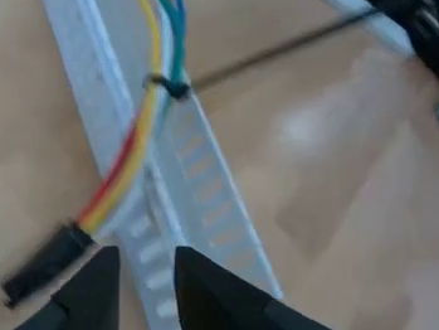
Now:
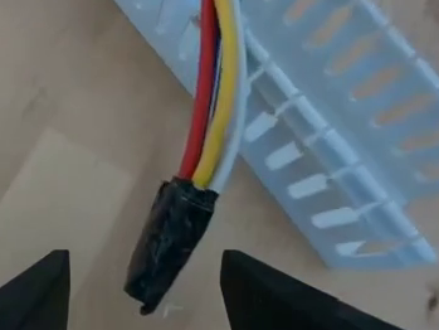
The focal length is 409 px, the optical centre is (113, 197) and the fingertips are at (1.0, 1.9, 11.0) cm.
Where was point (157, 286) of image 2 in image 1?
[25, 289]
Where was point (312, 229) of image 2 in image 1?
[155, 318]
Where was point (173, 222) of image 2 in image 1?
[57, 248]
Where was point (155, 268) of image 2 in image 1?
[30, 276]
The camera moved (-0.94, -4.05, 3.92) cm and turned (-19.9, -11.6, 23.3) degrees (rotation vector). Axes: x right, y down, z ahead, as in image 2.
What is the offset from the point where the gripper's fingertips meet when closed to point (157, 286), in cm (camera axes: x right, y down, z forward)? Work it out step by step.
In image 1: (25, 289)
Lens distortion: small
Corrected for the turn = (25, 289) rotated by (19.9, 11.6, -23.3) degrees = (122, 158)
Disparity in y = 158 - 286 = -128 px
Pixels from centre = 158 - 197 = -39 px
Depth = (focal length * move down - pixels from centre * move ahead) / disparity = (409 * (-4.05) - (-39) * 3.92) / (-128) = (-1656.45 - (-152.88)) / (-128) = -1503.57 / (-128) = 11.7 cm
Right of the camera = (x - centre x) * depth / focal length = (157 - 113) * 11.7 / 409 = 1.3 cm
Down from the camera = (y - centre y) * depth / focal length = (286 - 197) * 11.7 / 409 = 2.5 cm
From the fingertips = (right, down, depth) - fingertips = (1.3, 2.5, 11.7) - (1.0, 1.9, 11.0) = (0.3, 0.6, 0.7) cm
Would closing now pinch that exact spot? maybe
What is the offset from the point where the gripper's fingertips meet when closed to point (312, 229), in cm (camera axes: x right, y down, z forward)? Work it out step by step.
In image 1: (155, 318)
Lens distortion: small
Corrected for the turn = (155, 318) rotated by (19.9, 11.6, -23.3) degrees = (255, 134)
Disparity in y = 134 - 229 = -95 px
Pixels from centre = 134 - 197 = -63 px
Depth = (focal length * move down - pixels from centre * move ahead) / disparity = (409 * (-4.05) - (-63) * 3.92) / (-95) = (-1656.45 - (-246.96)) / (-95) = -1409.49 / (-95) = 14.8 cm
Right of the camera = (x - centre x) * depth / focal length = (312 - 113) * 14.8 / 409 = 7.2 cm
Down from the camera = (y - centre y) * depth / focal length = (229 - 197) * 14.8 / 409 = 1.2 cm
From the fingertips = (right, down, depth) - fingertips = (7.2, 1.2, 14.8) - (1.0, 1.9, 11.0) = (6.2, -0.7, 3.8) cm
Would closing now pinch that exact spot? no
